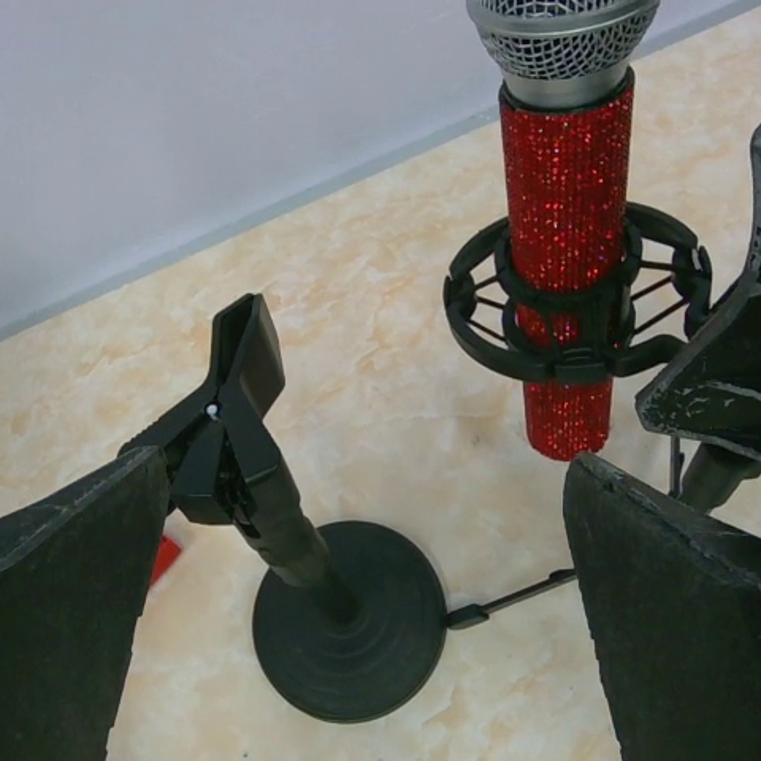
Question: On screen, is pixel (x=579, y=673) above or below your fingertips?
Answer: below

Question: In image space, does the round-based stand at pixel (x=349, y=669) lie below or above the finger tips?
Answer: below

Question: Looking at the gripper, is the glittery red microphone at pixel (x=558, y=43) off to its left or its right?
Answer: right

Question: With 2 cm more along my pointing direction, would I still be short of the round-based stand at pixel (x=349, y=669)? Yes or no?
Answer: yes

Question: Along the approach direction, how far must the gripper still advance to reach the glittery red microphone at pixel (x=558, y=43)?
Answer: 100 mm

